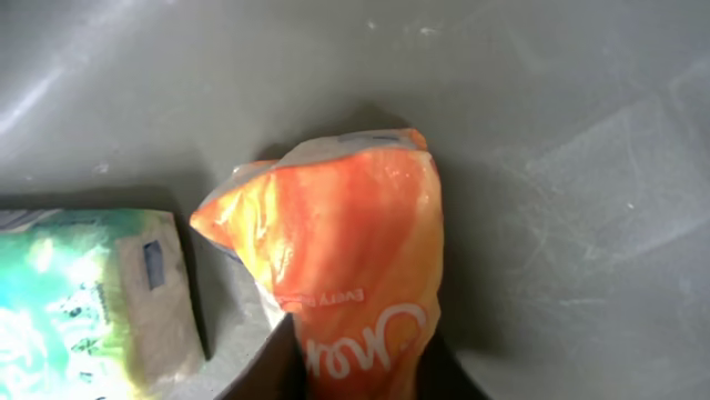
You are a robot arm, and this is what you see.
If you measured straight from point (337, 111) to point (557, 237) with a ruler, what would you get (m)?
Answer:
0.062 m
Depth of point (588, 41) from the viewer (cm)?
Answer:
7.7 cm
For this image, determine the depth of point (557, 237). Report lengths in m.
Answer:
0.087 m
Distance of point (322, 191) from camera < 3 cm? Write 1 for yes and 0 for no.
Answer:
0
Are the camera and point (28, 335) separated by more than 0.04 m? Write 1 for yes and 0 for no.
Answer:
1
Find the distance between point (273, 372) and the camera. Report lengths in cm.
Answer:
6.2 cm
